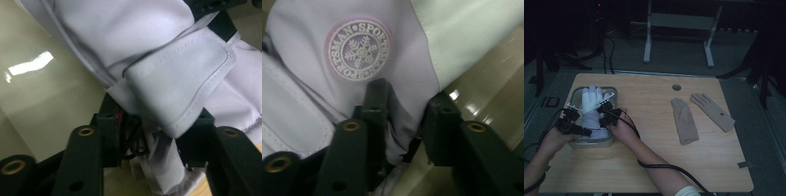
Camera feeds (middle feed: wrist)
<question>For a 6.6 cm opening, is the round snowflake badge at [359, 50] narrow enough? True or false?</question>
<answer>True.</answer>
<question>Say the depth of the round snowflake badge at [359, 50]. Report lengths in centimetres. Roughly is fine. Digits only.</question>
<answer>8</answer>
